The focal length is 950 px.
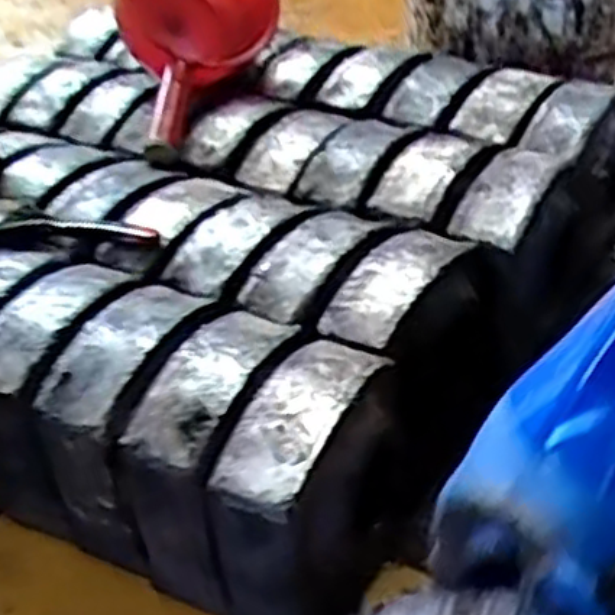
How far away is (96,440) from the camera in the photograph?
610 mm

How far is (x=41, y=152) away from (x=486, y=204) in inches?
15.23

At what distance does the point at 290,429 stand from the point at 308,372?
1.95 inches

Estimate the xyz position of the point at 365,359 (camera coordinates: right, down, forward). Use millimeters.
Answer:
(38, 35, 631)

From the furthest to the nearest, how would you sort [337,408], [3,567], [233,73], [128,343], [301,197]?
[233,73] → [301,197] → [3,567] → [128,343] → [337,408]

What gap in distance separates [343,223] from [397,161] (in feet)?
0.28

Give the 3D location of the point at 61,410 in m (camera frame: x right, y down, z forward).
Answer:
(-0.162, 0.068, 0.618)

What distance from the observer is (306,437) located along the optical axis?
56.8 cm

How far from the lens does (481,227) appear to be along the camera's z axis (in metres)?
0.73

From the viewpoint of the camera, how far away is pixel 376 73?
88.4 cm

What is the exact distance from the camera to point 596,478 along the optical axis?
1.116 feet

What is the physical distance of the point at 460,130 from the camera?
840 mm

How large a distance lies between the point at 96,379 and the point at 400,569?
0.26 meters

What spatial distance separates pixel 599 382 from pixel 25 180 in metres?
0.59

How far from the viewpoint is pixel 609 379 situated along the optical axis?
334 millimetres

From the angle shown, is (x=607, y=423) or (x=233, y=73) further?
(x=233, y=73)

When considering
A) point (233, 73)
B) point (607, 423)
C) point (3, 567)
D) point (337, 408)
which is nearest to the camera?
point (607, 423)

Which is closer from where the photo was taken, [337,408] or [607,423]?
[607,423]

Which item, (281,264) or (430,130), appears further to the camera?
(430,130)

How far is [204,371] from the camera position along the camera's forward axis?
61.7cm

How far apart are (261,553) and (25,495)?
0.23m

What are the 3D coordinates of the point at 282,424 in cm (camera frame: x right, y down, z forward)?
(-1.5, 7.2, 57.8)

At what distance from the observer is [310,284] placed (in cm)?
68.8
